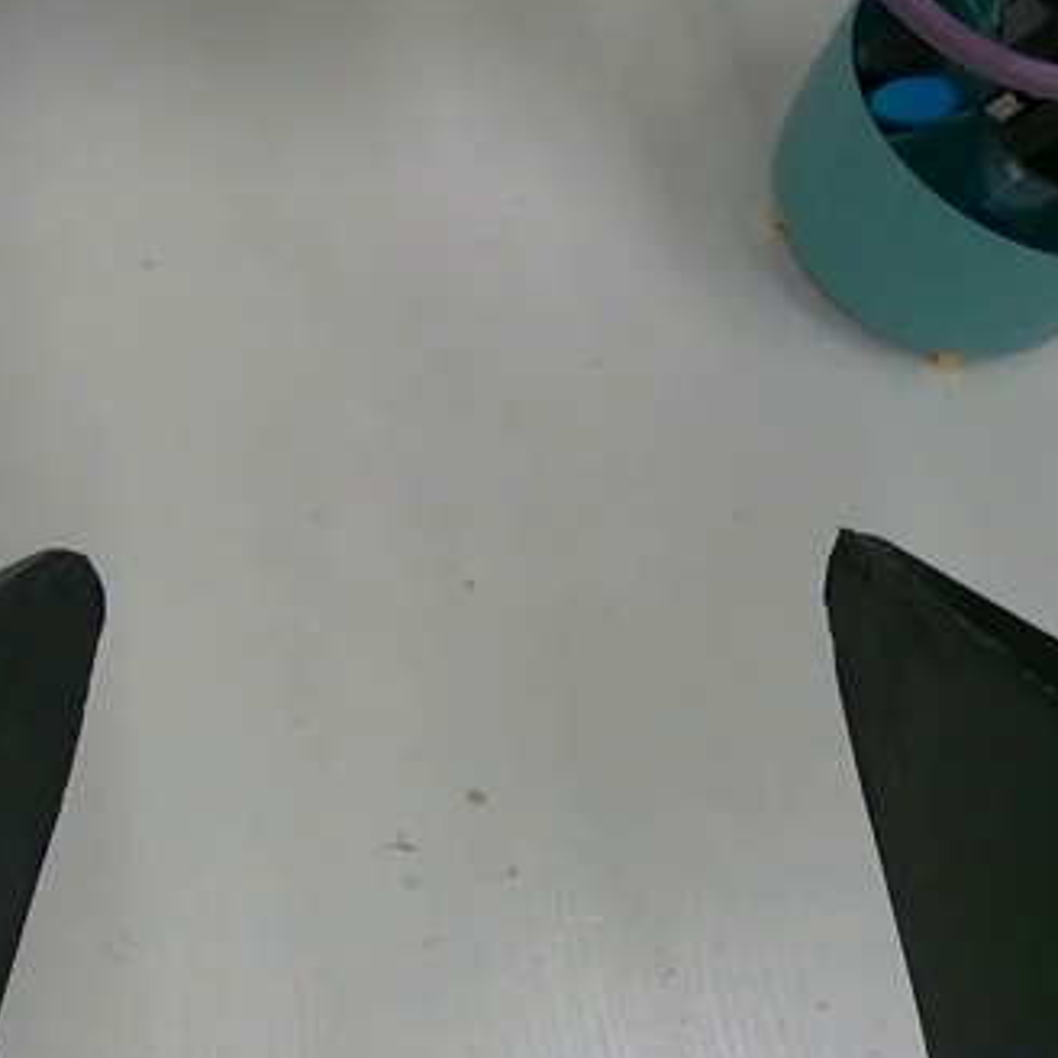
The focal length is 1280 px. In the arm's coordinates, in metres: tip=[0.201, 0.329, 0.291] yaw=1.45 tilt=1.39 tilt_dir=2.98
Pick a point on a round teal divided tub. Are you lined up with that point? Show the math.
Round teal divided tub: at (920, 230)
Going straight down, the gripper lands at: (286, 909)
Gap right in the image ≈ 0.196 m
Gap up in the image ≈ 0.215 m
Image right, in the arm's axes = (cos(yaw), sin(yaw)) = (cos(1.45), sin(1.45)) = (0.121, 0.993)
Image up, in the arm's axes = (-sin(yaw), cos(yaw)) = (-0.993, 0.121)
Move = gap right × image right + gap up × image up = 0.196 × (0.121, 0.993) + 0.215 × (-0.993, 0.121) = (-0.190, 0.221) m
Target = tip + move = (0.201, 0.329) + (-0.190, 0.221) = (0.011, 0.550) m
Distance to move = √((-0.190)² + 0.221²) = 0.291 m
Lined up (within 0.02 m)? 0.291 ≥ 0.02, so no
